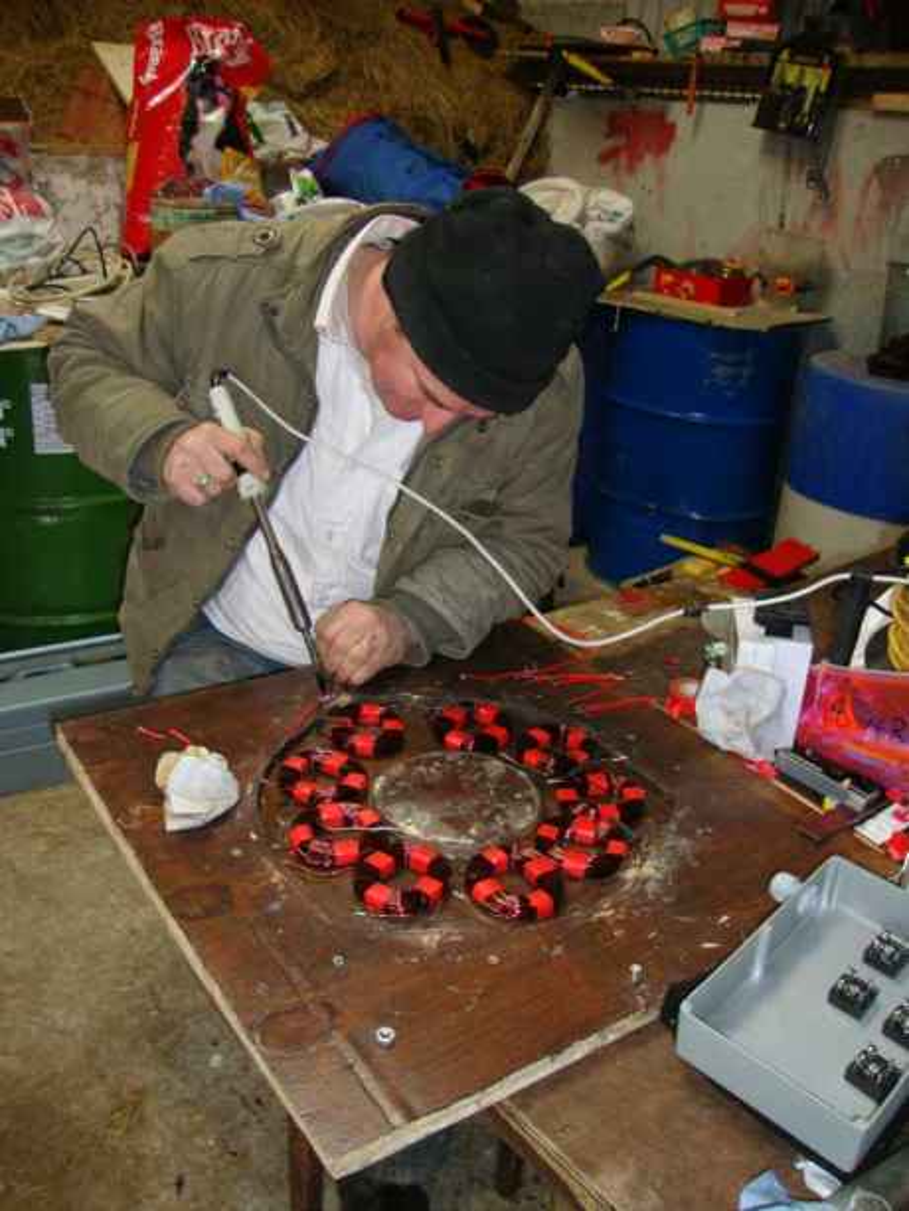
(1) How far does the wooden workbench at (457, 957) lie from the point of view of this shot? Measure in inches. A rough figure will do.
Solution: 68 in.
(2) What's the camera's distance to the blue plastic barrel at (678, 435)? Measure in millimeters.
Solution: 3597 mm.
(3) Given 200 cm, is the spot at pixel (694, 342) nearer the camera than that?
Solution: No.
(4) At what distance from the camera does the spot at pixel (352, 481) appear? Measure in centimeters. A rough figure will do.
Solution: 217 cm.
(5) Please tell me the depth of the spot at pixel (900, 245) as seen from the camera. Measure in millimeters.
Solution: 3520 mm.
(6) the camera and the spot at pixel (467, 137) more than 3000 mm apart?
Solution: Yes.
